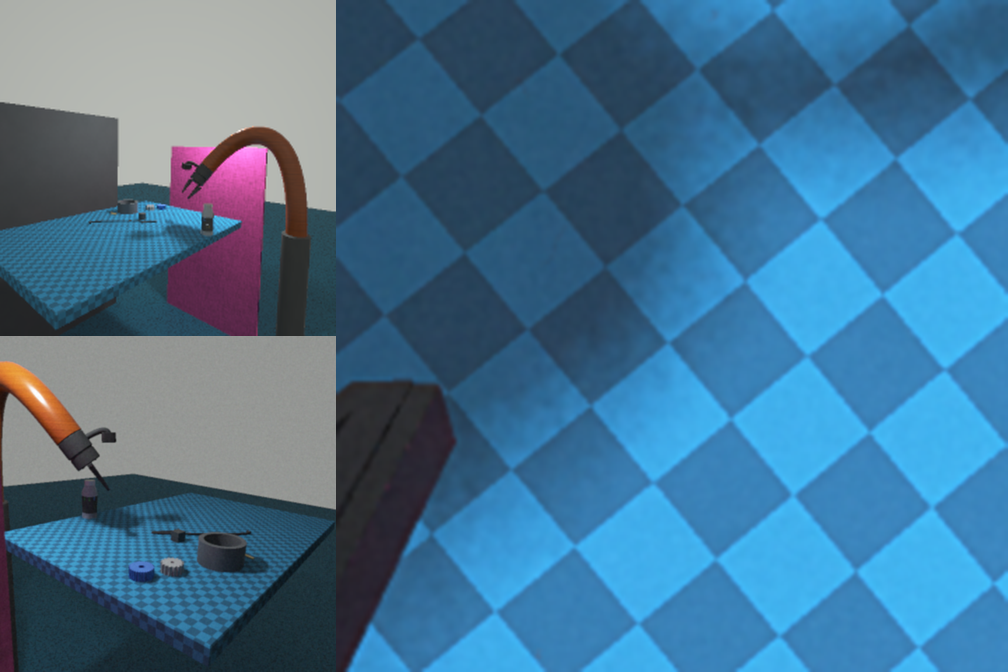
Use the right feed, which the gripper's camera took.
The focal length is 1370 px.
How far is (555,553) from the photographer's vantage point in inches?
8.62

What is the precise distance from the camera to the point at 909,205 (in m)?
0.215

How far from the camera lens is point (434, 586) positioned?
221 millimetres

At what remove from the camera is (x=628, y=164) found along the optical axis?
22.0 centimetres

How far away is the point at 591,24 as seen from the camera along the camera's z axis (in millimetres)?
222

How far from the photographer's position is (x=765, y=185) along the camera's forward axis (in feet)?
0.715
